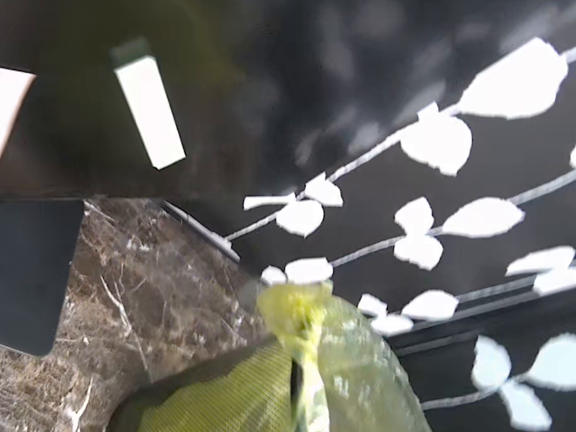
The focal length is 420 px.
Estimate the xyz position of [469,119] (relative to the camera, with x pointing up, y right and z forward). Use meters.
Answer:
(0.118, 0.225, 0.652)

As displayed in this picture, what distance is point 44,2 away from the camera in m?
0.166

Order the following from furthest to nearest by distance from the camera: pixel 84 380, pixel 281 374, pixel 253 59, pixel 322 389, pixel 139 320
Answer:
pixel 139 320
pixel 84 380
pixel 281 374
pixel 322 389
pixel 253 59

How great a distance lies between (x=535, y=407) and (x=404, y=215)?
0.398 meters

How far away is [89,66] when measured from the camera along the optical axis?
210mm

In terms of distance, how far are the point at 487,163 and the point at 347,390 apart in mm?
385

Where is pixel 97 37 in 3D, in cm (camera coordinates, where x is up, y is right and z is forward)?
(8.4, -9.4, 19.7)

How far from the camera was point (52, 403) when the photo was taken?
1.290 ft

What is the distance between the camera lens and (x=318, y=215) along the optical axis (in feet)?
2.524

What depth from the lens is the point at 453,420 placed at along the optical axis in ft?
3.011

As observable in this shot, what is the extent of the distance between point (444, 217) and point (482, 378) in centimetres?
34.4

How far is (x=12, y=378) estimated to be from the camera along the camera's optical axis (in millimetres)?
367

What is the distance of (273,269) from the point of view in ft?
2.858

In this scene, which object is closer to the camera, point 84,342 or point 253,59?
point 253,59

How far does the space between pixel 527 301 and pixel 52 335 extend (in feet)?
2.842

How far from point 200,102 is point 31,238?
0.289 metres

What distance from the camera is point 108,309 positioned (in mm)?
502

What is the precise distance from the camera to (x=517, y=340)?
938 millimetres

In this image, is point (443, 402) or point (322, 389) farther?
point (443, 402)

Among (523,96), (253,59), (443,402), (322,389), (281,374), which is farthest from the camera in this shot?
(443,402)

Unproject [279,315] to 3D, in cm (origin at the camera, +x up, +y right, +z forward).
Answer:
(-7.6, -1.0, 35.3)

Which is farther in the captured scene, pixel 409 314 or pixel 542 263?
pixel 409 314

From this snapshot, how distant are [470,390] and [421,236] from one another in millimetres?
328
